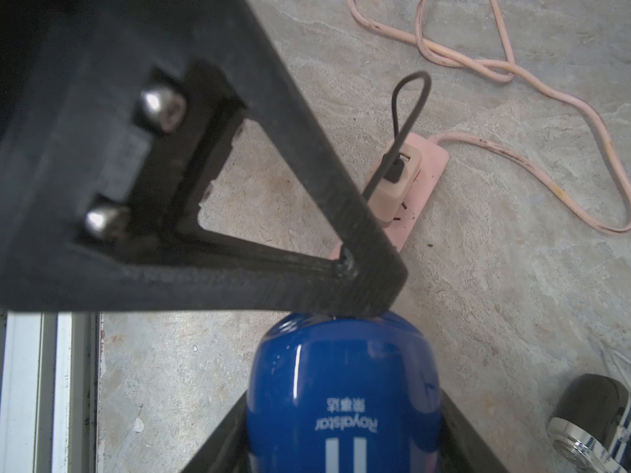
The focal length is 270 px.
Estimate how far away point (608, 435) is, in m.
0.20
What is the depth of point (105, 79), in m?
0.05
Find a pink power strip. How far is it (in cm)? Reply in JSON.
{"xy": [430, 164], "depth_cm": 25.1}
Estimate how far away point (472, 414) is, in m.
0.22
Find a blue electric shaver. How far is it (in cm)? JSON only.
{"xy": [343, 392], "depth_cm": 6.7}
